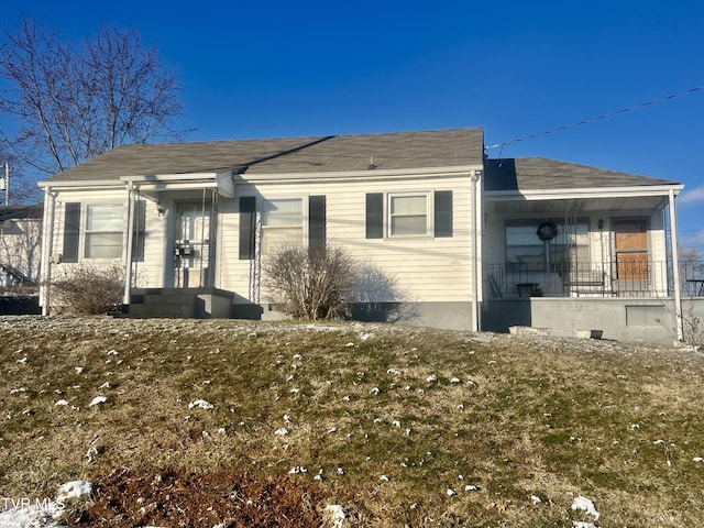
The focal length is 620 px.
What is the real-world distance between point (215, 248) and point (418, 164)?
180 inches

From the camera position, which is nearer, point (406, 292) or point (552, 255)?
point (406, 292)

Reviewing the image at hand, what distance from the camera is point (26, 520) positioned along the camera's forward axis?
3949 mm

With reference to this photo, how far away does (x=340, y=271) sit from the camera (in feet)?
36.8

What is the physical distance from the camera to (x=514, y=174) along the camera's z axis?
15.0 m

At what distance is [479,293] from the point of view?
12.0 m

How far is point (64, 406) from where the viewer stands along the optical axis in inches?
225

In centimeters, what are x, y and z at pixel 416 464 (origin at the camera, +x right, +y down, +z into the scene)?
(47, 145, 451)

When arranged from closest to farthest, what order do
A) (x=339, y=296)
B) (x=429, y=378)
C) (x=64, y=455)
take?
(x=64, y=455) < (x=429, y=378) < (x=339, y=296)

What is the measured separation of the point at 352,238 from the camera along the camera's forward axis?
497 inches

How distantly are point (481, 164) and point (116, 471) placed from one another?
926 centimetres

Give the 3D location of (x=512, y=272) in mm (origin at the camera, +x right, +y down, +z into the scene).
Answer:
(3831, 197, 14914)

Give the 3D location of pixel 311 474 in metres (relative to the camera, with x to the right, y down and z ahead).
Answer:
(-0.28, 1.49, 4.42)

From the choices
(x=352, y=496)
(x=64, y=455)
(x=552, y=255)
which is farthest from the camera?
(x=552, y=255)

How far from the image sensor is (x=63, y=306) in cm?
1212

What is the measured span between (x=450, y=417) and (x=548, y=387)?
1.30 metres

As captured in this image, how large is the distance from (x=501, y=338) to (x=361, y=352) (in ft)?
7.76

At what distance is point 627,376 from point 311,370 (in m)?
3.30

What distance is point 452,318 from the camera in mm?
12109

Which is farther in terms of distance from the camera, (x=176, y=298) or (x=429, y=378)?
(x=176, y=298)

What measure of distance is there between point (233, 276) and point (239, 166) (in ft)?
8.15

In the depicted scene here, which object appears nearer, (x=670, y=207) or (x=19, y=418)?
(x=19, y=418)

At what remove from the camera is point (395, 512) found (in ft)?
12.9
